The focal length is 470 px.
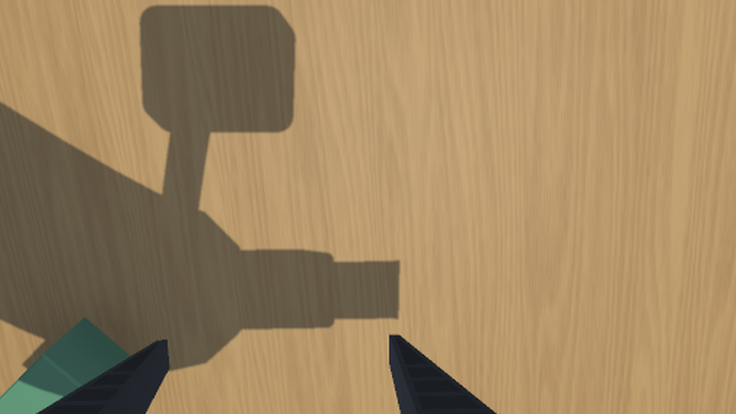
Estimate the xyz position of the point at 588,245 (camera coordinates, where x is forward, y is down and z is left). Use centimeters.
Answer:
(21.6, 1.7, -9.7)

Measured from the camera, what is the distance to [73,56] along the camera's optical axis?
181 millimetres

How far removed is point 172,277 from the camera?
205 mm

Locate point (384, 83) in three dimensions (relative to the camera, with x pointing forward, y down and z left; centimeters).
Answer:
(19.4, -5.1, -0.6)

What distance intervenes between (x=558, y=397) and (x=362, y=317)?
0.10 meters

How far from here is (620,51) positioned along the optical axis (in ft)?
0.65

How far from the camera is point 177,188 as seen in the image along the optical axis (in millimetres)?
196

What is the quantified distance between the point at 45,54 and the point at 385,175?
0.483ft

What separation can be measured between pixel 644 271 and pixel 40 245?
27.0 centimetres

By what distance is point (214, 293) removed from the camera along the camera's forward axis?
0.21m

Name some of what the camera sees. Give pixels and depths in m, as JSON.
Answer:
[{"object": "block", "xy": [60, 372], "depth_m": 0.175}]

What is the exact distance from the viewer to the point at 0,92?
0.596 feet

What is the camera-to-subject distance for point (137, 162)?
19.2 centimetres

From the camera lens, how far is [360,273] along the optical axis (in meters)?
0.21

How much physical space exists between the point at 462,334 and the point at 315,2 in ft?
0.52
